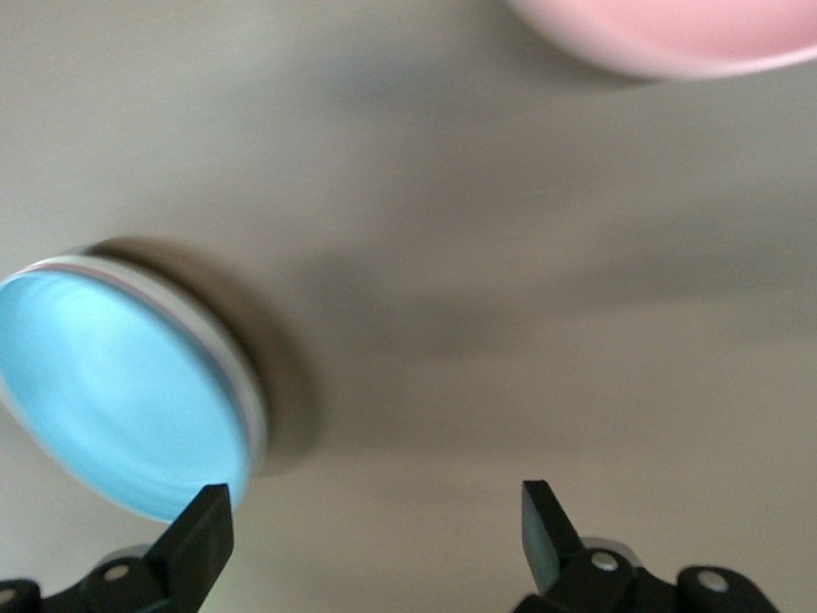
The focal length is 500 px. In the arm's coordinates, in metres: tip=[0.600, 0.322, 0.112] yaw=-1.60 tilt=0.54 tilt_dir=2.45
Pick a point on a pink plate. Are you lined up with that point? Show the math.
Pink plate: pixel (670, 38)
Going straight down, the gripper lands at: (466, 312)
Error right in the picture ≈ 0.066 m
Error up in the picture ≈ 0.128 m
Picture right, in the arm's axes = (cos(yaw), sin(yaw)) = (cos(-1.60), sin(-1.60)) = (-0.029, -1.000)
Picture up, in the arm's axes = (-sin(yaw), cos(yaw)) = (1.000, -0.029)
Move = error right * picture right + error up * picture up = 0.066 * (-0.029, -1.000) + 0.128 * (1.000, -0.029) = (0.126, -0.070) m
Target = tip + move = (0.600, 0.322) + (0.126, -0.070) = (0.726, 0.252) m
Length of the move = sqrt(0.126^2 + (-0.070)^2) = 0.144 m
Lined up (within 0.02 m)? 0.144 >= 0.02, so no
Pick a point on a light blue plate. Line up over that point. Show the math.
Light blue plate: pixel (111, 386)
Going straight down, the gripper lands at: (466, 312)
Error right in the picture ≈ -0.231 m
Error up in the picture ≈ -0.078 m
Picture right, in the arm's axes = (cos(yaw), sin(yaw)) = (cos(-1.60), sin(-1.60)) = (-0.029, -1.000)
Picture up, in the arm's axes = (-sin(yaw), cos(yaw)) = (1.000, -0.029)
Move = error right * picture right + error up * picture up = -0.231 * (-0.029, -1.000) + (-0.078) * (1.000, -0.029) = (-0.071, 0.233) m
Target = tip + move = (0.600, 0.322) + (-0.071, 0.233) = (0.529, 0.555) m
Length of the move = sqrt((-0.071)^2 + 0.233^2) = 0.244 m
Already lined up (within 0.02 m)? 0.244 >= 0.02, so no
